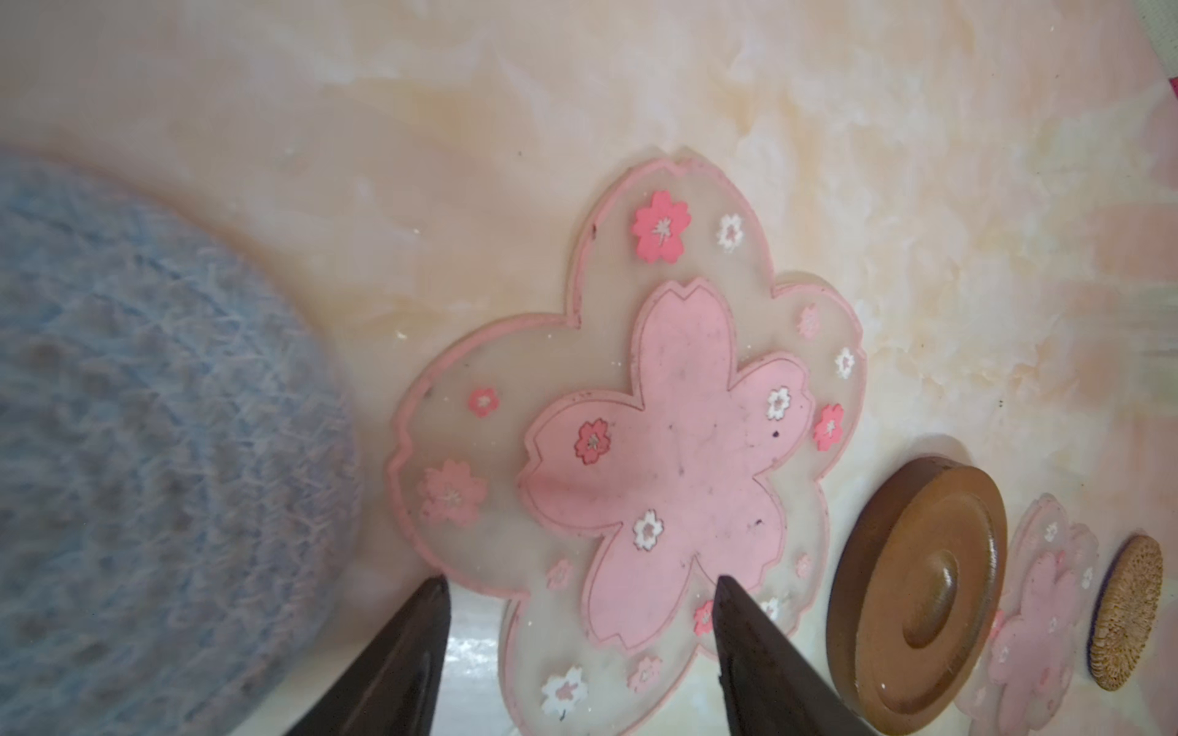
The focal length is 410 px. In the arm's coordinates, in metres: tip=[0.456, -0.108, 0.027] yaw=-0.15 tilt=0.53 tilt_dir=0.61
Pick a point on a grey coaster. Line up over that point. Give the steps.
Grey coaster: pixel (181, 484)
Where the gripper would land: (554, 561)
Offset right in the image ≈ -0.071 m
Offset up in the image ≈ 0.033 m
Image right, in the arm's axes = (cos(yaw), sin(yaw)) = (cos(-0.15), sin(-0.15)) = (0.989, -0.149)
Image up, in the arm's axes = (-sin(yaw), cos(yaw)) = (0.149, 0.989)
Move = offset right × image right + offset up × image up = -0.071 × (0.989, -0.149) + 0.033 × (0.149, 0.989) = (-0.065, 0.043) m
New position = tip + move = (0.456, -0.108) + (-0.065, 0.043) = (0.391, -0.065) m
Distance to move = √((-0.065)² + 0.043²) = 0.078 m
Lined up to begin with (within 0.02 m)? 0.078 ≥ 0.02, so no
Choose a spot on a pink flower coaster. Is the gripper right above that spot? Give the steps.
Pink flower coaster: pixel (611, 461)
Where the gripper would land: (554, 561)
Offset right in the image ≈ 0.017 m
Offset up in the image ≈ 0.024 m
Image right, in the arm's axes = (cos(yaw), sin(yaw)) = (cos(-0.15), sin(-0.15)) = (0.989, -0.149)
Image up, in the arm's axes = (-sin(yaw), cos(yaw)) = (0.149, 0.989)
Move = offset right × image right + offset up × image up = 0.017 × (0.989, -0.149) + 0.024 × (0.149, 0.989) = (0.020, 0.021) m
New position = tip + move = (0.456, -0.108) + (0.020, 0.021) = (0.476, -0.087) m
Distance to move = √(0.020² + 0.021²) = 0.029 m
Lined up (within 0.02 m)? 0.029 ≥ 0.02, so no
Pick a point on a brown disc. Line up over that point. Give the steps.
Brown disc: pixel (922, 565)
Where the gripper would land: (554, 561)
Offset right in the image ≈ 0.159 m
Offset up in the image ≈ -0.037 m
Image right, in the arm's axes = (cos(yaw), sin(yaw)) = (cos(-0.15), sin(-0.15)) = (0.989, -0.149)
Image up, in the arm's axes = (-sin(yaw), cos(yaw)) = (0.149, 0.989)
Move = offset right × image right + offset up × image up = 0.159 × (0.989, -0.149) + (-0.037) × (0.149, 0.989) = (0.152, -0.060) m
New position = tip + move = (0.456, -0.108) + (0.152, -0.060) = (0.608, -0.168) m
Distance to move = √(0.152² + (-0.060)²) = 0.163 m
Lined up to begin with (within 0.02 m)? 0.163 ≥ 0.02, so no
